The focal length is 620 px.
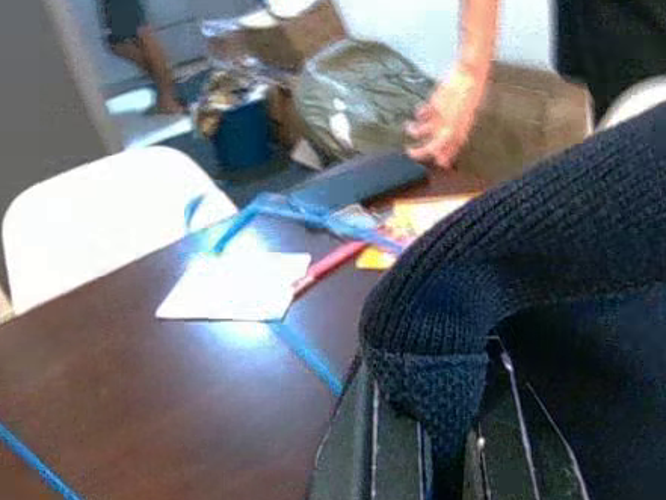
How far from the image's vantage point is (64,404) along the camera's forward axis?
1.798ft

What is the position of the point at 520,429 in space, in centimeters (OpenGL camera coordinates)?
(2.2, -2.2, -7.2)

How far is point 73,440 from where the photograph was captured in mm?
507

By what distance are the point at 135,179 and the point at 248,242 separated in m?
0.238

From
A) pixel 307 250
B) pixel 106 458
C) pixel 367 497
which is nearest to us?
pixel 367 497

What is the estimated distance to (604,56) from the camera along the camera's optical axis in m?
1.011

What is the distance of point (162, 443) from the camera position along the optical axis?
486 mm

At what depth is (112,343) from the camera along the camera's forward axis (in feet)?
2.022

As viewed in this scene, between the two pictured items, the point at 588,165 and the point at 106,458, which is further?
the point at 106,458

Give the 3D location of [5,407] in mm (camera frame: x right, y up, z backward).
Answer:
(-286, -138, -559)

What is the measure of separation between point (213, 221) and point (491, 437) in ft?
2.648

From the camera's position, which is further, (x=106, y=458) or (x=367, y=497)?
(x=106, y=458)

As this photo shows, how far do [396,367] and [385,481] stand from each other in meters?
0.013

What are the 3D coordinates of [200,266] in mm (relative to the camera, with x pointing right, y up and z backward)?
(-147, -19, -698)

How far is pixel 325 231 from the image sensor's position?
69.2 cm

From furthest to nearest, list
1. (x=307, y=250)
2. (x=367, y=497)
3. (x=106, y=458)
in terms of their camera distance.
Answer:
(x=307, y=250)
(x=106, y=458)
(x=367, y=497)

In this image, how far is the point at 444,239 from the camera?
7.4cm

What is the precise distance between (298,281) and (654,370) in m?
0.531

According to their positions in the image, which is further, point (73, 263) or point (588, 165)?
point (73, 263)

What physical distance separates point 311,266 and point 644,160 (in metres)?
0.570

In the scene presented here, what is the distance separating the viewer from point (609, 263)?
75mm

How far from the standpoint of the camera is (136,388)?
548 mm

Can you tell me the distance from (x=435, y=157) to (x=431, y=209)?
12.6 centimetres
